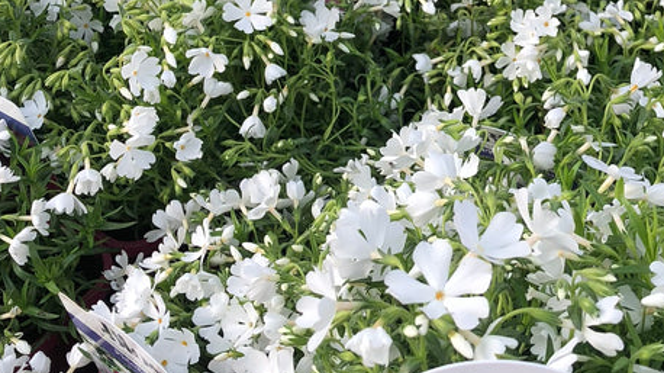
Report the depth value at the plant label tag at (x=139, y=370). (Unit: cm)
The depth at the plant label tag at (x=139, y=370) is 44.9 cm.

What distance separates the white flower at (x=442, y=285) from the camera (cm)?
The distance between the lens and the white flower at (x=442, y=285) is 37.7 cm.

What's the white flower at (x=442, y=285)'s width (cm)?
A gripper closing on the white flower at (x=442, y=285) needs an opening of about 2.5 cm.

